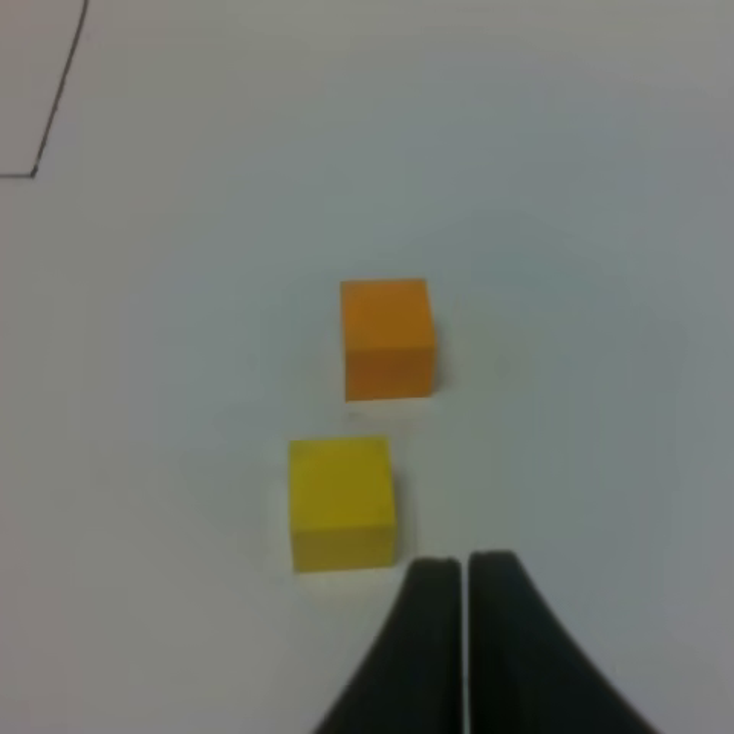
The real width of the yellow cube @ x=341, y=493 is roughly 4 centimetres.
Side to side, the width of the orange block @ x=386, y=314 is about 4 centimetres.
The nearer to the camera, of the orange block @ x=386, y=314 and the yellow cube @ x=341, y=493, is the yellow cube.
